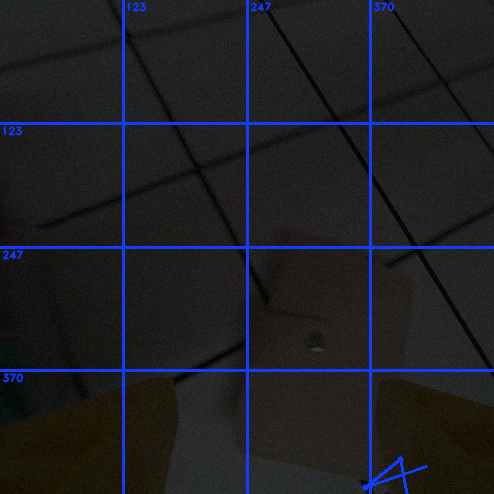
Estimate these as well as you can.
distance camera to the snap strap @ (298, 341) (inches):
8.4
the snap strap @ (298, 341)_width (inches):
1.0
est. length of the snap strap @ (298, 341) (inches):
1.7
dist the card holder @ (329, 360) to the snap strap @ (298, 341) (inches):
0.8
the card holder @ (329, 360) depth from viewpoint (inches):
8.4
